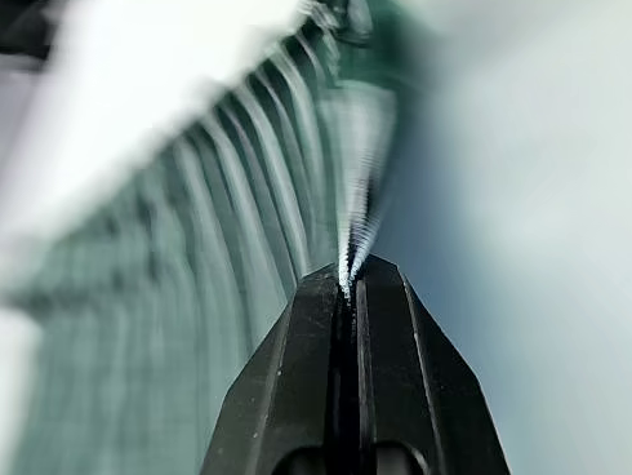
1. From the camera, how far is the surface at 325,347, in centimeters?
6.3 cm
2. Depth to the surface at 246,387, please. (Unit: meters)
0.060 m
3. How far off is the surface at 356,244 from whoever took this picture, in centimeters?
8.4 cm
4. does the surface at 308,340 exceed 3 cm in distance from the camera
yes
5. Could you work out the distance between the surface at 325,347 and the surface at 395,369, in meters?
0.012 m
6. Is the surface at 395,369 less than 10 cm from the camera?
yes
